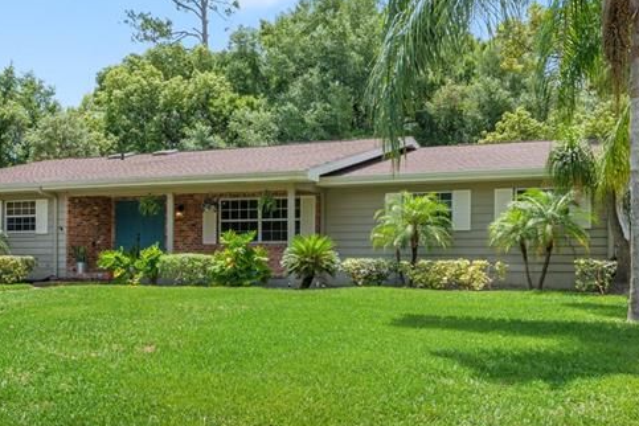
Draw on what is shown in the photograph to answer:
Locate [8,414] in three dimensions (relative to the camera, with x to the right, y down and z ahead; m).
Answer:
(-2.06, 1.34, 5.17)

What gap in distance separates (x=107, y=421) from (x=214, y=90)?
29.8 m

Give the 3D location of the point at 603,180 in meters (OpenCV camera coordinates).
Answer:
(4.89, -0.56, 12.89)

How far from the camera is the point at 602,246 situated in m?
15.3

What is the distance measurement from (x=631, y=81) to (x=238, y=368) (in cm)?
646

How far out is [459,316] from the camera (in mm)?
10020

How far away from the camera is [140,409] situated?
17.0 feet

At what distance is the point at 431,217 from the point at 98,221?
9829 millimetres

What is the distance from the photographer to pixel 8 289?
15.7 m

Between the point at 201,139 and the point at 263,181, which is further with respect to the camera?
the point at 201,139

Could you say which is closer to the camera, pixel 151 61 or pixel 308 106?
pixel 308 106

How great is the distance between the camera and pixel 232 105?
110ft

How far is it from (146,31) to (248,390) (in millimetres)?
35875

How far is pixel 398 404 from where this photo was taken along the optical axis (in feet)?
17.6

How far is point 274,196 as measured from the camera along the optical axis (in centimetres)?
1811

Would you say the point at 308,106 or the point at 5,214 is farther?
the point at 308,106

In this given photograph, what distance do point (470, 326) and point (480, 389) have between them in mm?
3404

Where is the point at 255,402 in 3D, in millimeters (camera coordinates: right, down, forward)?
(-440, 1330, 5372)

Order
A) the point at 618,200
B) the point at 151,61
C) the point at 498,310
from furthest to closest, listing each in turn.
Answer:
the point at 151,61, the point at 618,200, the point at 498,310

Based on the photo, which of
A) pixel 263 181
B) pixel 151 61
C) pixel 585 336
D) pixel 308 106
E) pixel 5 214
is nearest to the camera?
pixel 585 336

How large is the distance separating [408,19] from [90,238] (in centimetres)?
1416

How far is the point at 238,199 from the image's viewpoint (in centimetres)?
1885

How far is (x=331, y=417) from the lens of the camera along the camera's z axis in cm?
502
